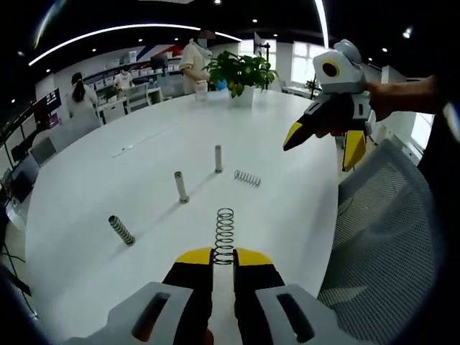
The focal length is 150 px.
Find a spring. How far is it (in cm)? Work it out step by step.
Pixel: (241, 176)
Endpoints: (234, 174), (260, 183)
Size in pixels = √((260 - 234)² + (183 - 174)²) = 28 px
Actual size ≈ 5.4 cm
Distance = focal length · actual size / size in pixels = 150 · 5.4 / 28 = 28.9 cm
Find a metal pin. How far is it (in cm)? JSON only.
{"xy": [184, 199], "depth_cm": 24.6}
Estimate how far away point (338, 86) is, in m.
0.143
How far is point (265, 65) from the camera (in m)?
0.595
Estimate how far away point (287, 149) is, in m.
0.209
